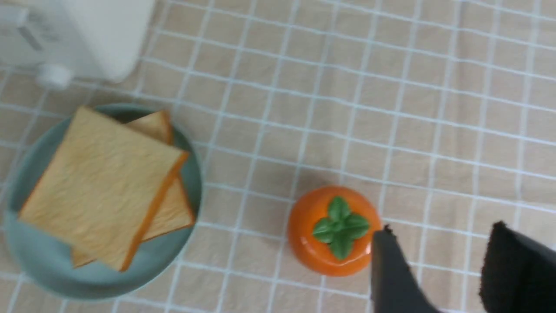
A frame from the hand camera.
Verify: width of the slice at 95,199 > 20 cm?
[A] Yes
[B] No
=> B
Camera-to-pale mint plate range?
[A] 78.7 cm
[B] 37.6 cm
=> B
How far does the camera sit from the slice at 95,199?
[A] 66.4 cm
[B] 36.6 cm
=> B
